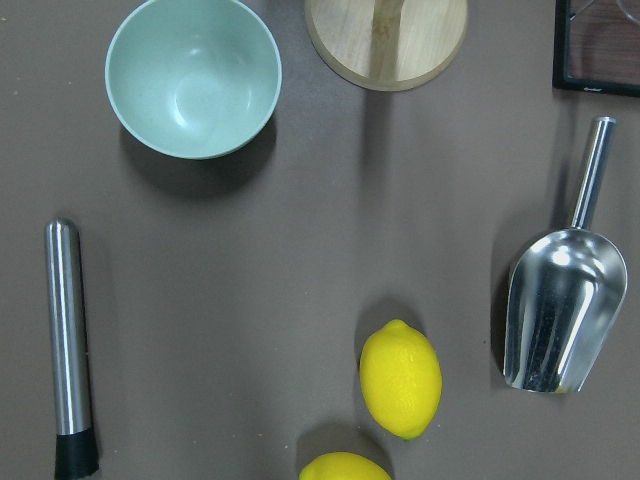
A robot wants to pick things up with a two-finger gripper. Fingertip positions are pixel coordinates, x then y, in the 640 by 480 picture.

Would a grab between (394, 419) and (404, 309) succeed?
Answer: No

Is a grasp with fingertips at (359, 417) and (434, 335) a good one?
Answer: Yes

